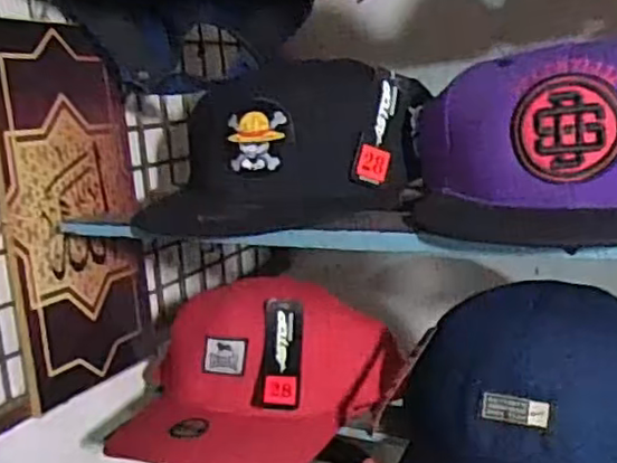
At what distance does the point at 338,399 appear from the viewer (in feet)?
1.811

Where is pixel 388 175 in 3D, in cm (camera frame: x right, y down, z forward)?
(5.9, -4.1, 54.0)

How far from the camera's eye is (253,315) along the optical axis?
1.842ft

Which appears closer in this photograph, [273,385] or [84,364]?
[273,385]

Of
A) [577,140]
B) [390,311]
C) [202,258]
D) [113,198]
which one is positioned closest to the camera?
[577,140]

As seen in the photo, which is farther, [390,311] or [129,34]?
[390,311]

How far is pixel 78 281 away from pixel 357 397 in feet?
0.799

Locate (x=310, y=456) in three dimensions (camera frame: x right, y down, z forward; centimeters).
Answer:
(0.1, 16.1, 52.7)

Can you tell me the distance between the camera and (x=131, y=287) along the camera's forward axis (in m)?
0.662

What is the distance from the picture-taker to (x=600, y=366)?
1.370 feet

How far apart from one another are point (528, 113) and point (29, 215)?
366 mm

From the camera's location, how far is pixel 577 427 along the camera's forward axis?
1.339ft

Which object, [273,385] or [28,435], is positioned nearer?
[273,385]

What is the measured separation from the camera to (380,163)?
0.521 meters

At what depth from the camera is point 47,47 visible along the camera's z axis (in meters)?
0.575

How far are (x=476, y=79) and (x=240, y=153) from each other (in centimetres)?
17.3

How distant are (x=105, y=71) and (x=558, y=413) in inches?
17.85

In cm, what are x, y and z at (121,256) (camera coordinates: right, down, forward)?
(-16.6, 2.2, 64.9)

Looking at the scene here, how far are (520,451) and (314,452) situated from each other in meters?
0.165

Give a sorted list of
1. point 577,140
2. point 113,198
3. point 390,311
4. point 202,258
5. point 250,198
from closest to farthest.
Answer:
point 577,140
point 250,198
point 113,198
point 202,258
point 390,311

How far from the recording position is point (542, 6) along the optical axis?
73.8 cm

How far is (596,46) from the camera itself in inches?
16.60
